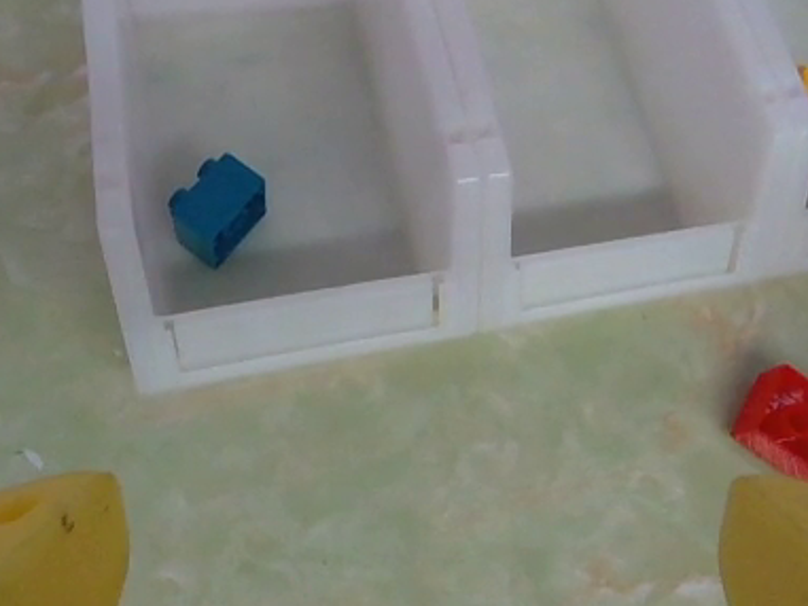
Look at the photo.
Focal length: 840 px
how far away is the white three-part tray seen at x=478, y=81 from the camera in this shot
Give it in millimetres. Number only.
291
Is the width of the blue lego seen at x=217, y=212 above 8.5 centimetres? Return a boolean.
false
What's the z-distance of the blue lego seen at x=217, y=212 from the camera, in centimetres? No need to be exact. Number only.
30
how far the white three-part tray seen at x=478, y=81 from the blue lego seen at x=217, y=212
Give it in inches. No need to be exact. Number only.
4
